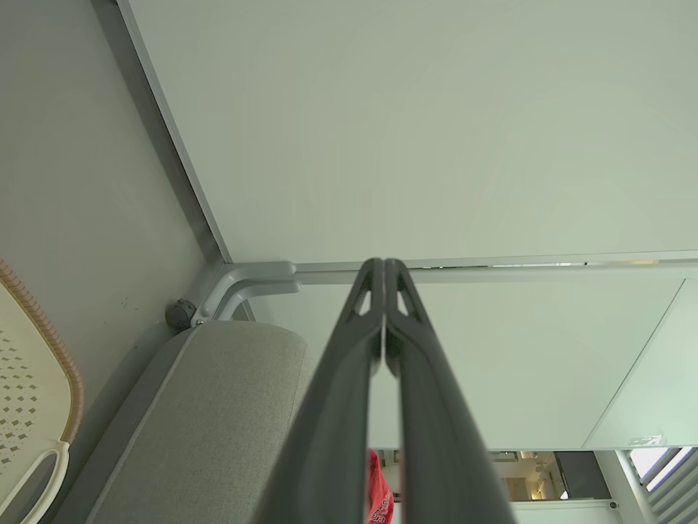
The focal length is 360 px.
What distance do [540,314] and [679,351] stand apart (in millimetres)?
471

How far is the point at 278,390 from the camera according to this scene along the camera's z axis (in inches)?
23.83

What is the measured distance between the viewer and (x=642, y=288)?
0.83 meters

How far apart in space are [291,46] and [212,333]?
535 millimetres

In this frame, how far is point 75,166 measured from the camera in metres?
0.57

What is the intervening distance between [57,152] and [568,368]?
132.1 cm

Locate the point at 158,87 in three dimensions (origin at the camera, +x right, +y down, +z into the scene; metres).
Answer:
(-0.349, -0.320, 0.656)

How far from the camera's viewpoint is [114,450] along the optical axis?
1.748ft

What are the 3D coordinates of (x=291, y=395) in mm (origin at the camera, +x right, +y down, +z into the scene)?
(-94, 223, 610)

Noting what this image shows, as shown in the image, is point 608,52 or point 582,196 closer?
point 608,52

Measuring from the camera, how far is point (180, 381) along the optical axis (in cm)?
61.0

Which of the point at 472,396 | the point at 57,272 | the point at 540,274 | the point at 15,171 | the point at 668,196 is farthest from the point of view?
the point at 472,396

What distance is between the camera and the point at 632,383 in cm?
107.2

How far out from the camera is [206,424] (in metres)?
0.54

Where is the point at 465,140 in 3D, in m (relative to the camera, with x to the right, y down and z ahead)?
(0.223, -0.231, 0.656)

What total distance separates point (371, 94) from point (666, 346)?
3.559ft

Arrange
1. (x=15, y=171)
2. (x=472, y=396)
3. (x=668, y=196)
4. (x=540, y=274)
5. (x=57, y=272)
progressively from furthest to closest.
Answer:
(x=472, y=396) > (x=540, y=274) > (x=668, y=196) > (x=57, y=272) > (x=15, y=171)

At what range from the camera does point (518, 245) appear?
2.603 feet

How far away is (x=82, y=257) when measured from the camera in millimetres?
590

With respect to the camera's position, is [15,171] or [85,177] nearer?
[15,171]

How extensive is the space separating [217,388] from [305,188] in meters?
0.41

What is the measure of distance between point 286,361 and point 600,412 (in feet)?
3.87

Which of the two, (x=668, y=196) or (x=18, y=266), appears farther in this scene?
(x=668, y=196)
